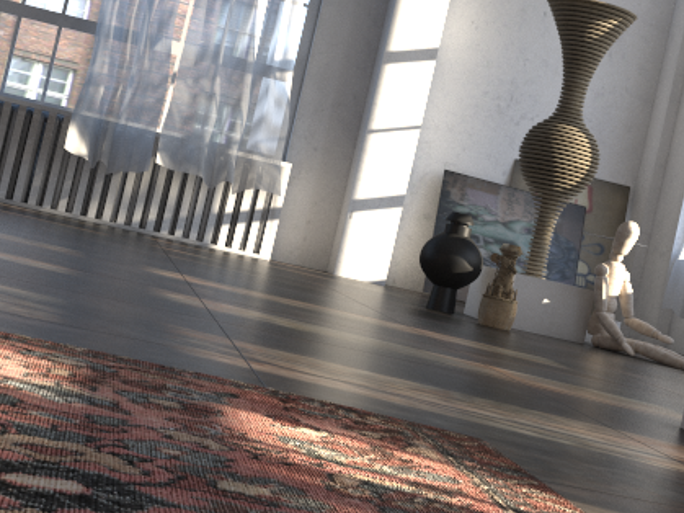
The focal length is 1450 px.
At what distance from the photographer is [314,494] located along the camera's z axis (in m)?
2.08

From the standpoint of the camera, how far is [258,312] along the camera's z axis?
18.9ft

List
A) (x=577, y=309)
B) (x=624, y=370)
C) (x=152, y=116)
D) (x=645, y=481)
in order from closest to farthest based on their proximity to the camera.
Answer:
(x=645, y=481) < (x=624, y=370) < (x=577, y=309) < (x=152, y=116)

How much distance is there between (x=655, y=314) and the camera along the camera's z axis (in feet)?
41.2

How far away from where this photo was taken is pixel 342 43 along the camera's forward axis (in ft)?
42.3

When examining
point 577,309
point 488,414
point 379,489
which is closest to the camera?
point 379,489

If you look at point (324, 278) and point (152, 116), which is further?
point (152, 116)

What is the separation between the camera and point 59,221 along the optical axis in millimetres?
10763

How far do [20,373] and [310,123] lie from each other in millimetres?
10406

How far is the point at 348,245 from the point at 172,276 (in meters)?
5.79

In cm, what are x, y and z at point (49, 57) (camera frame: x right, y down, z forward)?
(-249, -170, 1249)

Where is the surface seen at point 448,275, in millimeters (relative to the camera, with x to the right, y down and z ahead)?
(724, 127, 9817)

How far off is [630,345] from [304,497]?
7629mm

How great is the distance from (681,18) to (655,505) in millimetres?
10965

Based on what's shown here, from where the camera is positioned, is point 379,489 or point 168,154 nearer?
point 379,489

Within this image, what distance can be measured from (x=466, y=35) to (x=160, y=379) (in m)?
10.5

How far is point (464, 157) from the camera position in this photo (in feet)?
43.1

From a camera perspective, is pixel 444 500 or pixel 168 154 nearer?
pixel 444 500

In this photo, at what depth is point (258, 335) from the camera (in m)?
4.69

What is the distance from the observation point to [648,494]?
2950 mm

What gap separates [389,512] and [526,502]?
456 millimetres

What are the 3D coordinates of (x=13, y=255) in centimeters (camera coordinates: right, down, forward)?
(-131, -1, 592)

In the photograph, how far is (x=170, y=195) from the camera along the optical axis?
1239 centimetres
